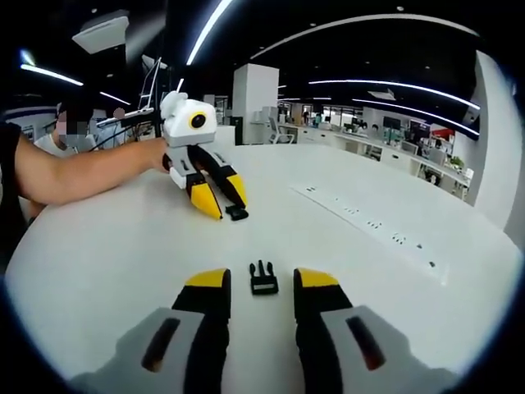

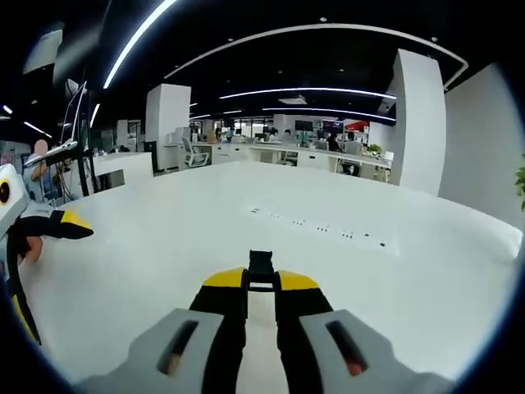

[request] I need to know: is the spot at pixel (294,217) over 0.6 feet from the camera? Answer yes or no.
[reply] yes
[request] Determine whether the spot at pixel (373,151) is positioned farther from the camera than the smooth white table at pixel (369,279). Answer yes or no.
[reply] yes
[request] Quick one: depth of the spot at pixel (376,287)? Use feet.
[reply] 0.5 feet
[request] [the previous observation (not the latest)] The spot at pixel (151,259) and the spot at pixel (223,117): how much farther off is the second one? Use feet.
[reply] 16.9 feet
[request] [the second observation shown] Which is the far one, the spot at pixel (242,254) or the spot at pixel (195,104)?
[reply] the spot at pixel (195,104)
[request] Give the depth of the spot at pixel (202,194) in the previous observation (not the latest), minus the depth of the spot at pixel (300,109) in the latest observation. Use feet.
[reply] -13.4 feet
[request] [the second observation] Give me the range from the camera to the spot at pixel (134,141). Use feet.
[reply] 13.9 feet
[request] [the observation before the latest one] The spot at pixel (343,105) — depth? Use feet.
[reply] 14.1 feet
